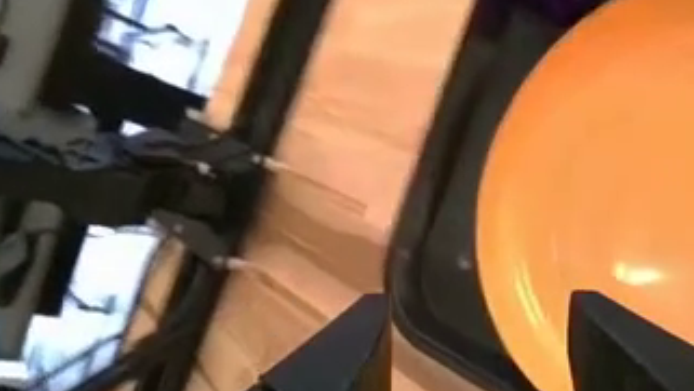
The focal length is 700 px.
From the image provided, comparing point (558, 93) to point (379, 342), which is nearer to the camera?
point (379, 342)

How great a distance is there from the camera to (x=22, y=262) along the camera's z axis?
1002mm

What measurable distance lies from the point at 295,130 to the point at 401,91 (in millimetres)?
152

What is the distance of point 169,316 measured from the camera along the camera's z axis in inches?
30.08

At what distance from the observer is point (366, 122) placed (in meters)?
0.613

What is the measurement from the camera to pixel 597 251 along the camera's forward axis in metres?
0.397

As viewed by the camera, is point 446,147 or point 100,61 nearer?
point 446,147

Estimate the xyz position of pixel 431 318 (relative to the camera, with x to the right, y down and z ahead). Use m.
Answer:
(0.061, 0.087, 0.491)

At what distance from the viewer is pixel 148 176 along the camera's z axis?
65.5 cm

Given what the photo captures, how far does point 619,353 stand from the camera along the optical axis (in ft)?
0.264

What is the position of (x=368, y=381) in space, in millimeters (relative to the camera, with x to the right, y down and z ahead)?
(3, 21, 79)

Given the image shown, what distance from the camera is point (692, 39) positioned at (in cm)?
37.3

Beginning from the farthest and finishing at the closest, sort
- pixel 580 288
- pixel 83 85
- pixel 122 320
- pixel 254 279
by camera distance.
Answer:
1. pixel 83 85
2. pixel 122 320
3. pixel 254 279
4. pixel 580 288

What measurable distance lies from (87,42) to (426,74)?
0.598 m

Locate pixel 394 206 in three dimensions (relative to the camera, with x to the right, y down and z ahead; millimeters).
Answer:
(39, 9, 558)

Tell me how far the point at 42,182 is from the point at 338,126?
0.819 ft

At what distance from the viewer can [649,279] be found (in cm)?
36.7

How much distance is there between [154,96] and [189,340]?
17.64 inches

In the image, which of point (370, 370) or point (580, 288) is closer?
point (370, 370)

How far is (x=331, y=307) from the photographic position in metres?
0.588

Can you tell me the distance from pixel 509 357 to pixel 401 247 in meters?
0.123

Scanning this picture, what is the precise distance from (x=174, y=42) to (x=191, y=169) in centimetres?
249.3

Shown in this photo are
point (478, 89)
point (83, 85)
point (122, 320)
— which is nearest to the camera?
point (478, 89)
